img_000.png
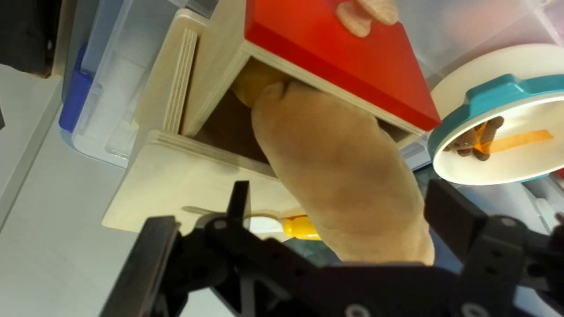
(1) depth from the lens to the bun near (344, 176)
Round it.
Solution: roughly 15 centimetres
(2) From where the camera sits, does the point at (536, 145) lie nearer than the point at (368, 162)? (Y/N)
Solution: N
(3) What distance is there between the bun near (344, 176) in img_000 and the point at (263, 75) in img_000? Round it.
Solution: roughly 6 centimetres
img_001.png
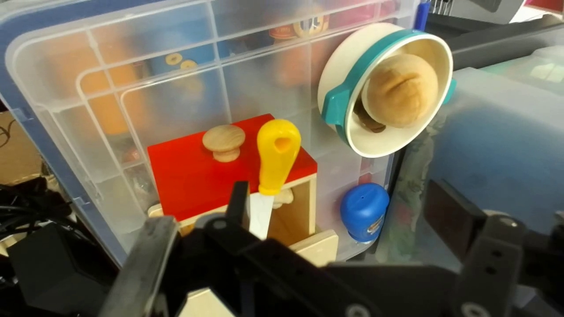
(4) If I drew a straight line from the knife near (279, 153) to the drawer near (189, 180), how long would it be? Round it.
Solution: roughly 8 centimetres
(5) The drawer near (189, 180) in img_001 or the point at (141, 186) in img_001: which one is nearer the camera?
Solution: the drawer near (189, 180) in img_001
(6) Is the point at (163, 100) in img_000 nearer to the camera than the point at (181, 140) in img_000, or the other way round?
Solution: the point at (181, 140) in img_000
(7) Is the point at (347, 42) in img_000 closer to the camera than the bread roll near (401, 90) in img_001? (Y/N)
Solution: Y
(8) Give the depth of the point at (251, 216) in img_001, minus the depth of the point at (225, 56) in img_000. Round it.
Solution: 9 centimetres
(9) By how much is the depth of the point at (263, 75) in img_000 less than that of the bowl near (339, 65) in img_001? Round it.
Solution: 14 centimetres
